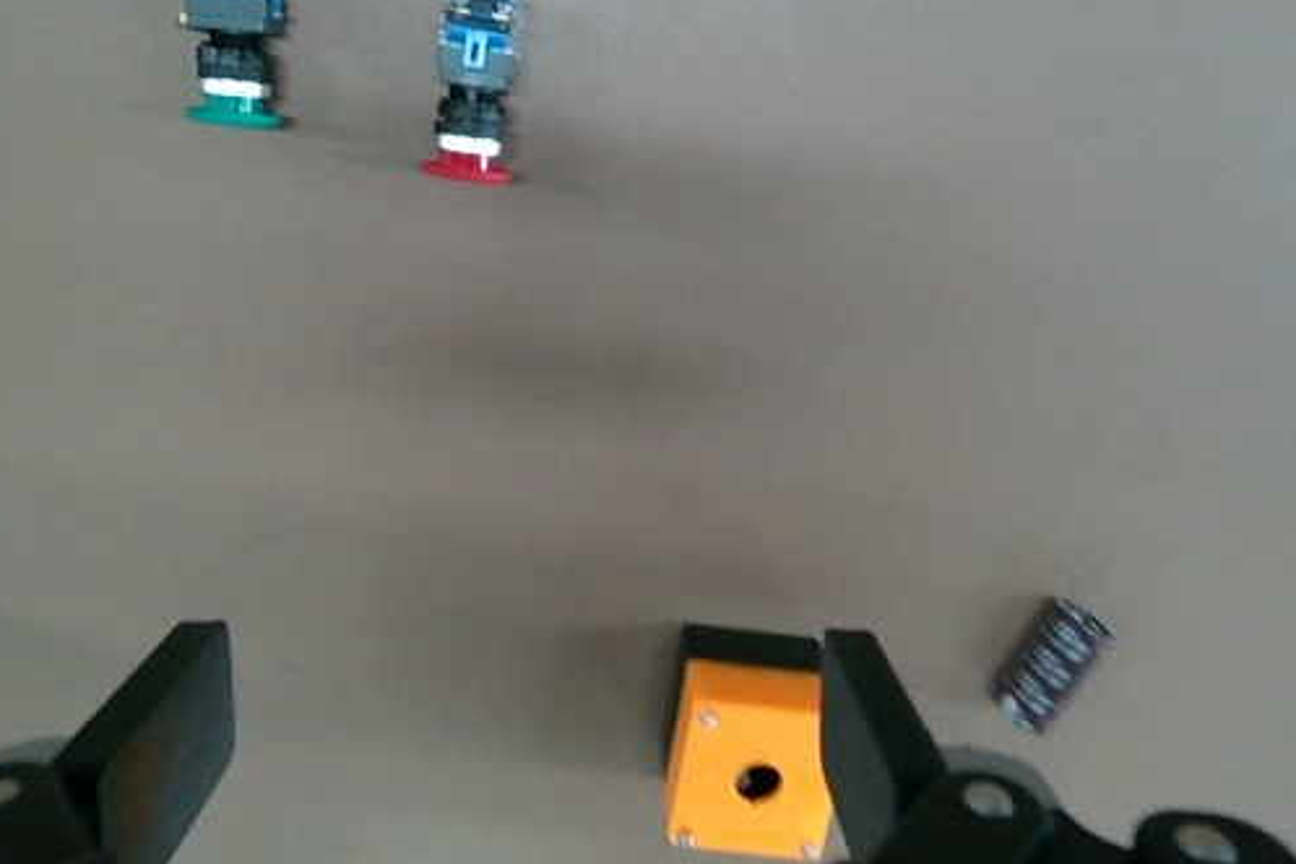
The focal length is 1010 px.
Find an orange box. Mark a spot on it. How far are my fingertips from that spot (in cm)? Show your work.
Where the fingertips would meet: pixel (536, 654), depth ≈ 16.4 cm
Orange box: pixel (742, 771), depth ≈ 46.3 cm
Forward = object depth - fingertip depth = 46.3 - 16.4 = 29.9 cm
Right of the fingertips ≈ 7.6 cm
Down from the fingertips ≈ 16.4 cm
Straight-line distance = sqrt(forward^2 + right^2 + down^2) = sqrt(29.9^2 + 7.6^2 + 16.4^2) = 34.9 cm
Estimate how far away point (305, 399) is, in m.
0.473
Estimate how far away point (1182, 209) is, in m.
0.453
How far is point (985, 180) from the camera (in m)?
0.449
